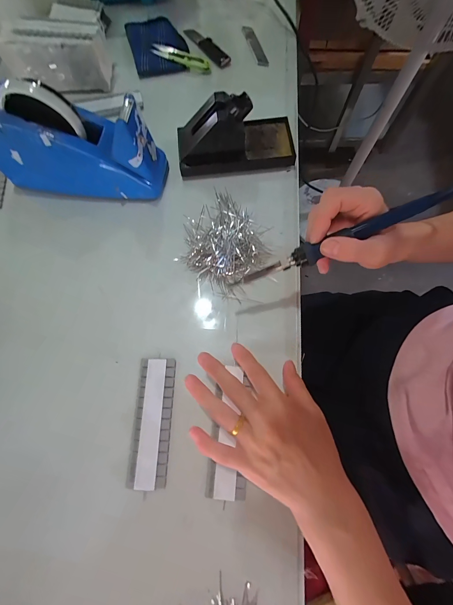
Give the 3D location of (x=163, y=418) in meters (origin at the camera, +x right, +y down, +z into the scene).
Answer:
(-0.066, 0.123, 0.284)

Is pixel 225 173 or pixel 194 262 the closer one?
pixel 194 262

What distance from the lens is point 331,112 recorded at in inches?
45.80

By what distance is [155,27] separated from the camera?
45.0cm

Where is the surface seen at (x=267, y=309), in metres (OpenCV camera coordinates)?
(0.049, 0.008, 0.321)

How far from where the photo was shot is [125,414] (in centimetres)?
40.3

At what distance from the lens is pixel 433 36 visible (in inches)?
23.76

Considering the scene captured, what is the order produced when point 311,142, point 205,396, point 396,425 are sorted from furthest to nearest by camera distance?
point 311,142
point 396,425
point 205,396

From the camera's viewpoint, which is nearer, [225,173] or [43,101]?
[43,101]

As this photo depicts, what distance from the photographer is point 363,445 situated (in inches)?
14.49

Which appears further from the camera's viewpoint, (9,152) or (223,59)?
(223,59)

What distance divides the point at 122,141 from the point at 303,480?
37.9 cm

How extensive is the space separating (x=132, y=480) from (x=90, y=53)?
560mm

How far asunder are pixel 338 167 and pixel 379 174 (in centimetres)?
25.5

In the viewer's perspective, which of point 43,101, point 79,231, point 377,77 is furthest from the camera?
point 377,77

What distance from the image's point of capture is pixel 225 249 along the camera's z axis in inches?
13.20

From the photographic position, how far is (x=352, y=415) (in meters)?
0.39

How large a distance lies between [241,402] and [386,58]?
122.3cm

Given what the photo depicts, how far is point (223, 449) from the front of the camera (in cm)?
22.4

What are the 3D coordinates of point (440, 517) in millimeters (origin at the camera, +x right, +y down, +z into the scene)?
(235, 236, 295)

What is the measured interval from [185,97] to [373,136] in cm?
81.1

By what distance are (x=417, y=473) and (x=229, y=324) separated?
0.900ft

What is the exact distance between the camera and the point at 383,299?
0.44 meters
